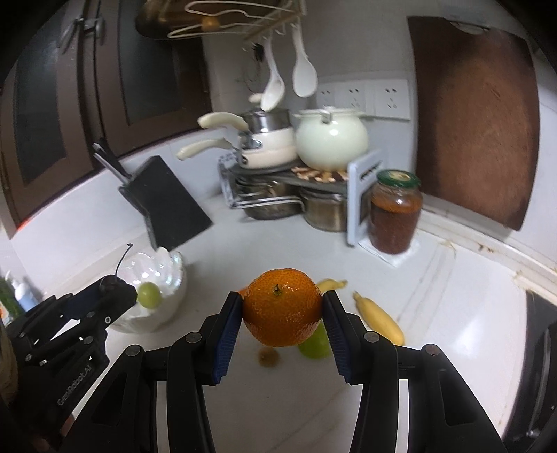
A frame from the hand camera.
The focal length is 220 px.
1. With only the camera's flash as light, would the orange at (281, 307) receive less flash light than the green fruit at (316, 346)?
No.
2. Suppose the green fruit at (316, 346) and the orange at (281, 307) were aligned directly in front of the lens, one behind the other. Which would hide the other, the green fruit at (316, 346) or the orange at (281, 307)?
The orange.
